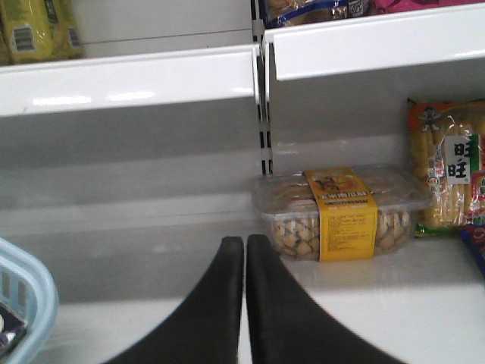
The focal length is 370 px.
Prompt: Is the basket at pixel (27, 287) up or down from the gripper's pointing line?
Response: down

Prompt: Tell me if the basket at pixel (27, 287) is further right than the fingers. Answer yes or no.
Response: No

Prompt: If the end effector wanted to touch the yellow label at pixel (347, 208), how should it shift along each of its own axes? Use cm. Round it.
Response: right 14; down 15; forward 33

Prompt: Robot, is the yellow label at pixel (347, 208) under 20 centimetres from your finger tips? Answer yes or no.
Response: No

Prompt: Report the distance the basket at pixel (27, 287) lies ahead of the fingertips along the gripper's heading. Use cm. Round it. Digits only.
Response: 16

